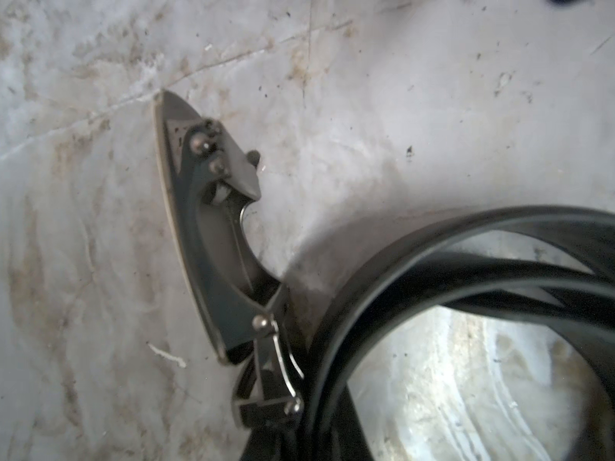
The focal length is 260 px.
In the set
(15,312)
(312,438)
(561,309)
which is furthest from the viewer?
(15,312)

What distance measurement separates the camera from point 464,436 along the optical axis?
0.090 meters

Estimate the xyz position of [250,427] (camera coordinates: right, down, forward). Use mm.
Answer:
(-15, 48, 64)

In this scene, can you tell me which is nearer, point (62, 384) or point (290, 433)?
point (290, 433)

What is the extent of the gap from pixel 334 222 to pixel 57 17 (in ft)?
0.478

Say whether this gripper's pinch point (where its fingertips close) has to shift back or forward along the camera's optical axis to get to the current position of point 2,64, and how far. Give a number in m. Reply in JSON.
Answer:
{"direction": "forward", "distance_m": 0.018}

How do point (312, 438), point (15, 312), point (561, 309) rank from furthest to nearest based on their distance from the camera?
1. point (15, 312)
2. point (561, 309)
3. point (312, 438)

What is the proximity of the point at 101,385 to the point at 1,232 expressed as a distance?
7.8 cm

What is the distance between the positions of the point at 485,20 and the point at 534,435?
133 millimetres

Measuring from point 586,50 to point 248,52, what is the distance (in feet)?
0.379

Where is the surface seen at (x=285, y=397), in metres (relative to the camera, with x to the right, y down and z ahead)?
(-0.006, 0.040, 0.065)

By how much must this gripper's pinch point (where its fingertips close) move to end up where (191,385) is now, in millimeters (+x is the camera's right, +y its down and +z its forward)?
(-41, 4, 5)

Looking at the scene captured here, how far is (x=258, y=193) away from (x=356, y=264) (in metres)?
0.043

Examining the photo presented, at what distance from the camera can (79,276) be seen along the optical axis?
0.104m

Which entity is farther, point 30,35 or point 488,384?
point 30,35

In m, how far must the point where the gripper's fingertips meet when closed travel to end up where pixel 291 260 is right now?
0.043

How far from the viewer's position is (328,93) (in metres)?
0.098

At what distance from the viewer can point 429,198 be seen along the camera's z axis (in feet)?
0.308

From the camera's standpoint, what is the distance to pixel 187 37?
0.104 metres

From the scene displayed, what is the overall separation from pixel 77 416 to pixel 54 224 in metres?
0.077

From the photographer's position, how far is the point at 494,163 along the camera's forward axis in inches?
3.65

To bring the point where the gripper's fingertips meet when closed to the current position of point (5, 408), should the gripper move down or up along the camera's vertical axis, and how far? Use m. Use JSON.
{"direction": "down", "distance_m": 0.020}

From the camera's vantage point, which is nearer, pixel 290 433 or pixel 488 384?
pixel 290 433

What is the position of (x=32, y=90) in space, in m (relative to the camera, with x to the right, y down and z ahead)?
(-0.121, -0.058, 0.109)

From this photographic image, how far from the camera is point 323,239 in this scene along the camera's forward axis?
0.096m

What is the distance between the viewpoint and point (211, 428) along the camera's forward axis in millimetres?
97

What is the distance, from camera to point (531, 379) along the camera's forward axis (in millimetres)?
89
